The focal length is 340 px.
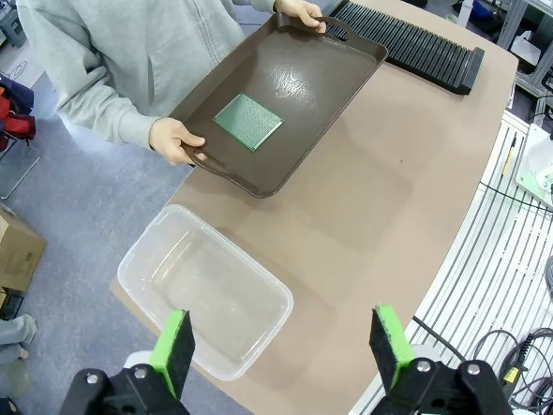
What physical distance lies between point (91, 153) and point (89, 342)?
3.888 ft

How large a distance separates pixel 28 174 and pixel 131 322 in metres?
1.46

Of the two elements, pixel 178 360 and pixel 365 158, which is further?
pixel 365 158

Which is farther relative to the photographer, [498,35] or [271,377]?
[498,35]

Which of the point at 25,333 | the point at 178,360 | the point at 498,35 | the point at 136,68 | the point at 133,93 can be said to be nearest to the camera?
the point at 178,360

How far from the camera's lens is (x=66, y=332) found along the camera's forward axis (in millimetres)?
1571

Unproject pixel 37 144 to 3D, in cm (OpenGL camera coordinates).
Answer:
(-184.9, 48.8, -211.9)

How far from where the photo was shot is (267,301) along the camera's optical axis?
0.67 meters

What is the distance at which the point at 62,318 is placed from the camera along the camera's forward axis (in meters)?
1.60

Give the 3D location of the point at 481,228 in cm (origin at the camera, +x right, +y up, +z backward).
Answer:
(54.0, -5.3, -77.9)

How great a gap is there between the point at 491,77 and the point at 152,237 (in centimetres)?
97.4

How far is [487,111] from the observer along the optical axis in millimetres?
741

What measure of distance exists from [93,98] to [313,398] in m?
0.74

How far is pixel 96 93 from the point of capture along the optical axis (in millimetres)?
596

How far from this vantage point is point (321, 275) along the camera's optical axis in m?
0.67

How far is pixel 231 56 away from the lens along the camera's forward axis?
0.66m

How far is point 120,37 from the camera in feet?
1.81

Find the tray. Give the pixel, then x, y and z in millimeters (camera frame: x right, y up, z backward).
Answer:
(291, 75), at (28, 263, -638)
